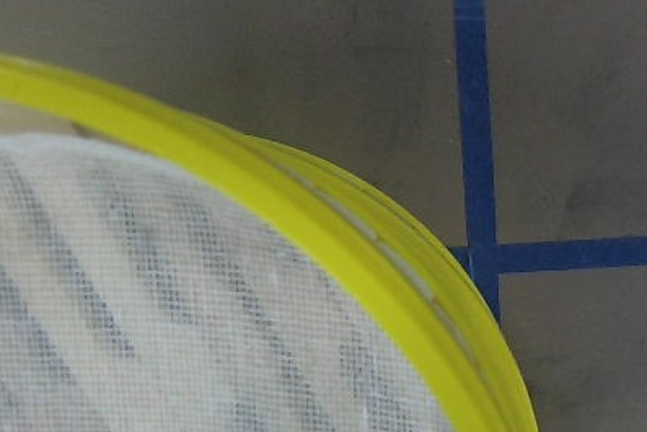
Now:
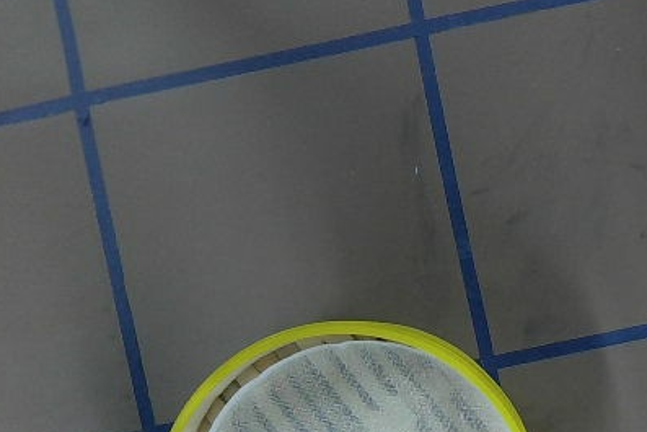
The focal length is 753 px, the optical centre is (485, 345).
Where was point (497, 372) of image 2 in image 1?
[497, 280]
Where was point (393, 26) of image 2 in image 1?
out of view
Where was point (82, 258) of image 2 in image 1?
out of view
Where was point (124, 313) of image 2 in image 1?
out of view
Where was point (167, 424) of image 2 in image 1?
out of view
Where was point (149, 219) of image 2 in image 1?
out of view
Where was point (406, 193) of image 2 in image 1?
out of view
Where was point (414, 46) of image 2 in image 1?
out of view
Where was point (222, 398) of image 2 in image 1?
out of view
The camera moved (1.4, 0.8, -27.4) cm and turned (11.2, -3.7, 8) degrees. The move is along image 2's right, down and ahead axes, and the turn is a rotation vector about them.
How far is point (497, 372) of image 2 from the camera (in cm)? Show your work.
Same point in image 1: (497, 280)
Lens distortion: small
Corrected for the turn = (497, 280) rotated by (-11.2, 3.7, -8) degrees = (547, 423)
Disparity in y = 423 - 372 = 51 px
Pixels from centre = 423 - 345 = 78 px
Depth = (focal length * move down - pixels from centre * move ahead) / disparity = (753 * 0.8 - 78 * (-27.4)) / 51 = (602.4 - (-2137.2)) / 51 = 2739.6 / 51 = 53.7 cm
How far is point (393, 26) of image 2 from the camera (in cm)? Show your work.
Same point in image 1: out of view, so can't triangulate
Depth by eye ~ 52.5 cm
